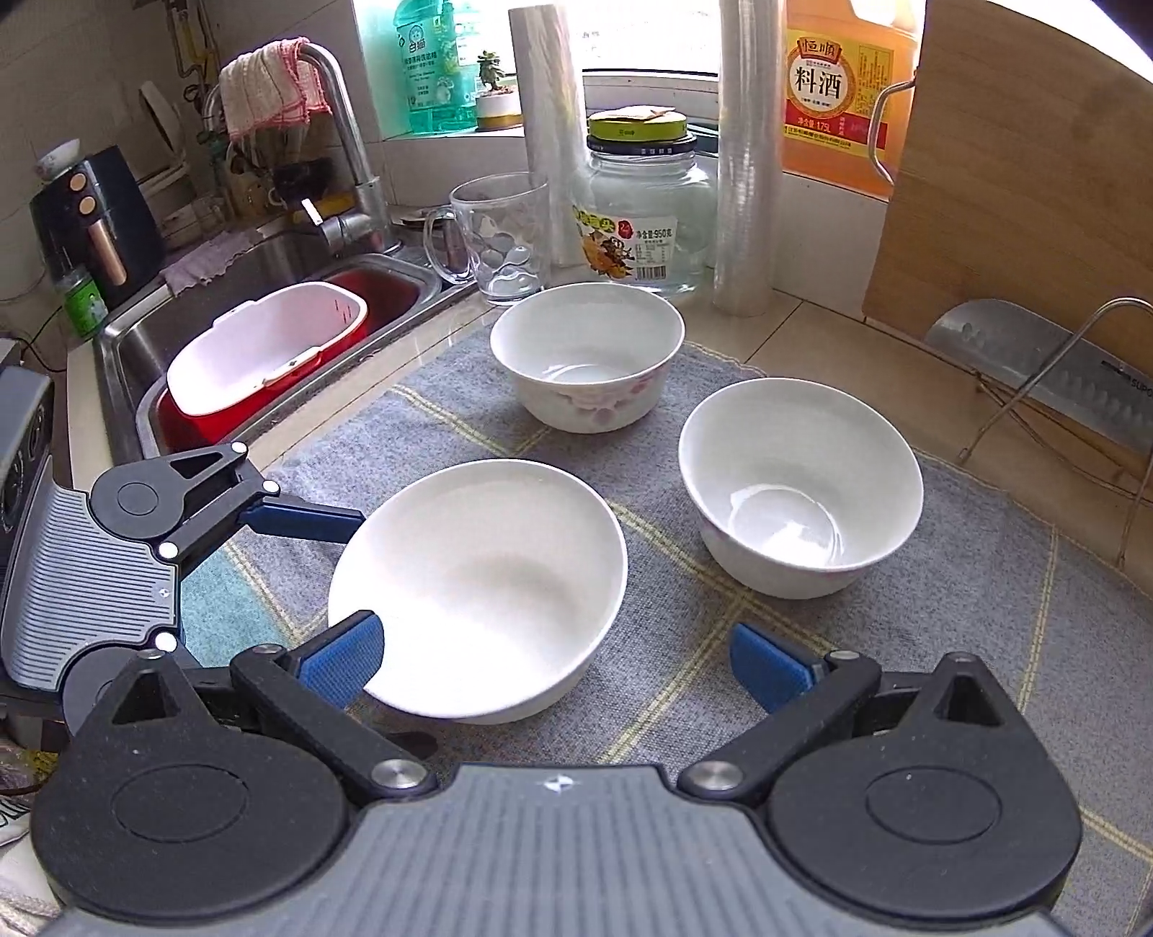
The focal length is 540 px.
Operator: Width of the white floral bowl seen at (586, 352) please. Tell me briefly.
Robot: Somewhere near 99 millimeters.
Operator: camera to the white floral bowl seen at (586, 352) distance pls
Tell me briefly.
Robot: Estimated at 333 millimeters.
